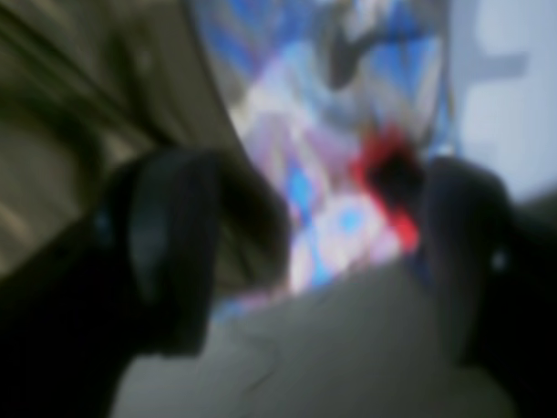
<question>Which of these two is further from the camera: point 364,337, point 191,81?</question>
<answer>It would be point 364,337.</answer>
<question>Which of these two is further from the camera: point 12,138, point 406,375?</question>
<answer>It would be point 406,375.</answer>
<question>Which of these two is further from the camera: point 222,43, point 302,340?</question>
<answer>It would be point 302,340.</answer>
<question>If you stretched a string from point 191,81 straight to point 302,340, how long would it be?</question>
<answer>Looks like 5.5 inches.</answer>
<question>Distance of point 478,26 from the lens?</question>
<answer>It's roughly 8.9 inches from the lens.</answer>
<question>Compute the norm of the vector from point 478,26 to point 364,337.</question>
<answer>About 6.6 inches apart.</answer>
